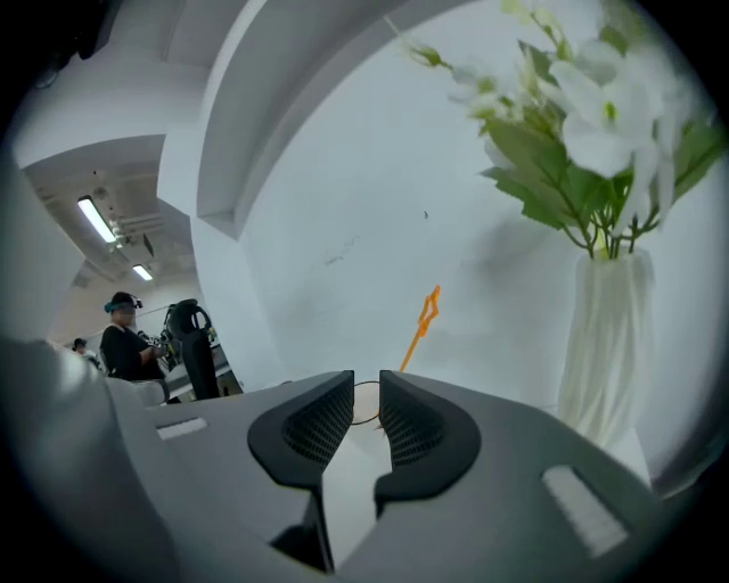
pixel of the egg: no egg visible
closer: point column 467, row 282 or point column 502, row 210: point column 502, row 210
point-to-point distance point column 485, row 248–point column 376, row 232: 0.137 m
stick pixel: column 422, row 330
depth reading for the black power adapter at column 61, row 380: not in view
